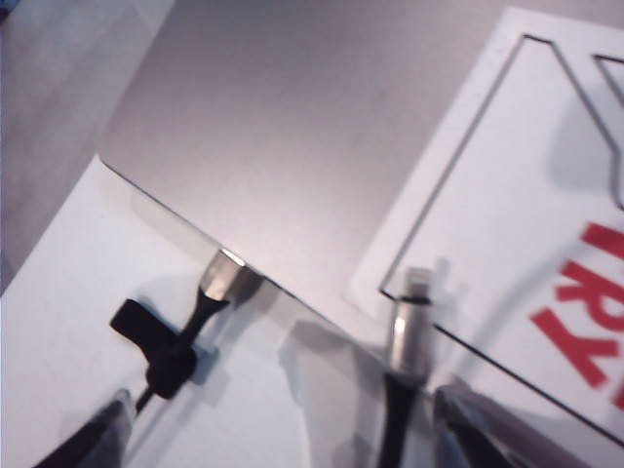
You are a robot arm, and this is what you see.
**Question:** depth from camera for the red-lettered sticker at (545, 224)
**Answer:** 10.4 centimetres

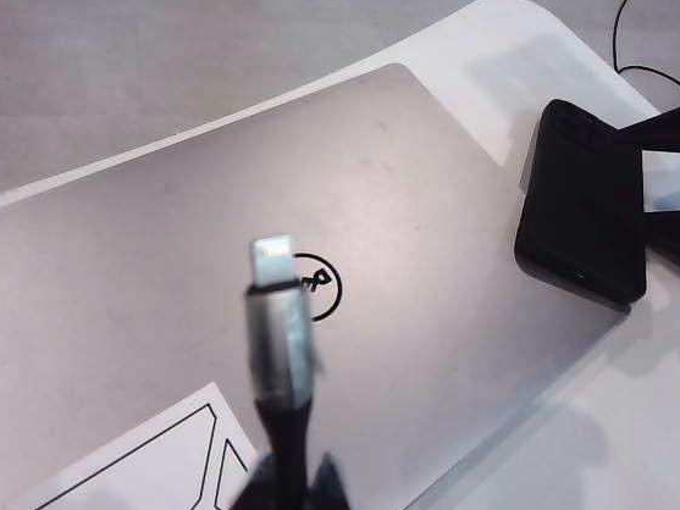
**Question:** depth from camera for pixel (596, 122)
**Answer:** 41.2 centimetres

